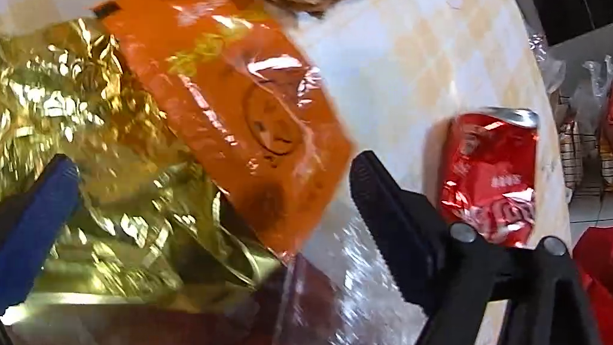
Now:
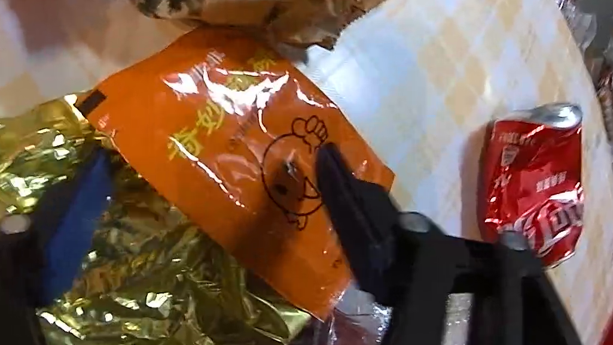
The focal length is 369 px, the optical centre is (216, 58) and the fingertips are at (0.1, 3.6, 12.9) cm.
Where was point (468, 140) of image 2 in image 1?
[432, 127]
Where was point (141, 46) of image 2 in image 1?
out of view
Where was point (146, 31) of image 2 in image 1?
out of view
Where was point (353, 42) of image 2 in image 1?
[338, 19]
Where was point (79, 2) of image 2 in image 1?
out of view
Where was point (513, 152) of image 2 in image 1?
[473, 142]
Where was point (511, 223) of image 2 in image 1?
[467, 209]
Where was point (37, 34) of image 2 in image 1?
out of view
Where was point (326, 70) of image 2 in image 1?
[313, 37]
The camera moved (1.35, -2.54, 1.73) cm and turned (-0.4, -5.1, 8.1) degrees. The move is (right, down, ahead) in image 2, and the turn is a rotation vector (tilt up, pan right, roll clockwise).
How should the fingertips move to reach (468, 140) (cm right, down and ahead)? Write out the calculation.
Same point in image 1: (432, 127)
Lens distortion: too large to triangulate
Depth ≈ 17.4 cm
Right of the camera ≈ 14.7 cm
Down from the camera ≈ 4.8 cm
From the fingertips = (right, down, depth) - fingertips = (14.7, 4.8, 17.4) - (0.1, 3.6, 12.9) = (14.6, 1.2, 4.5) cm
Between the fingers? no
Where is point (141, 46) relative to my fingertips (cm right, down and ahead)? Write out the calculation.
Same point in image 1: out of view, so can't triangulate
Depth ≈ 14.8 cm
Right of the camera = (x - centre x) · depth / focal length = (141 - 216) · 14.8 / 369 = -3.0 cm
Down from the camera = (y - centre y) · depth / focal length = (46 - 58) · 14.8 / 369 = -0.5 cm
From the fingertips = (right, down, depth) - fingertips = (-3.0, -0.5, 14.8) - (0.1, 3.6, 12.9) = (-3.1, -4.1, 1.9) cm
Between the fingers? no
